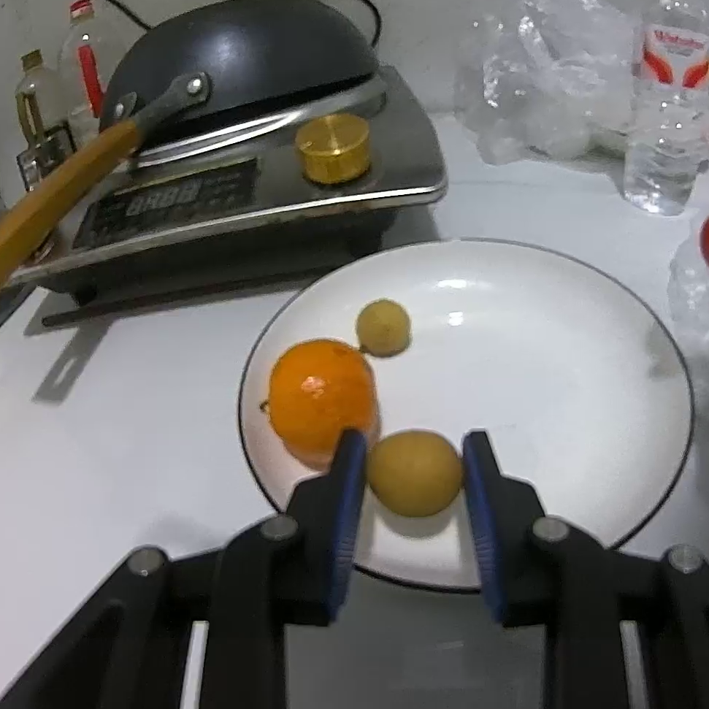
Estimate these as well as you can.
Would a hand coming straight in from the left edge of the frame pass the small yellow-green fruit at pixel (382, 326)'s horizontal position before reaching the induction cooker's?
No
If this image were mirrored left-to-right, would the black wok then be to the left or right of the yellow-brown fruit at pixel (415, 473)?
Right
Sorting by position in the frame with the lowest in the image listed first, which of the small yellow-green fruit at pixel (382, 326) or the black wok comes first?
The small yellow-green fruit
If a tool must reach the small yellow-green fruit at pixel (382, 326) from the side not facing the induction cooker, is that left or right, from the camera's view?
Right
Would the camera flash's light be weaker by the time it reached the induction cooker than at the yellow-brown fruit at pixel (415, 473)?
Yes
Which way should I slide the picture under the crop box to centre the black wok, left or right?
Right
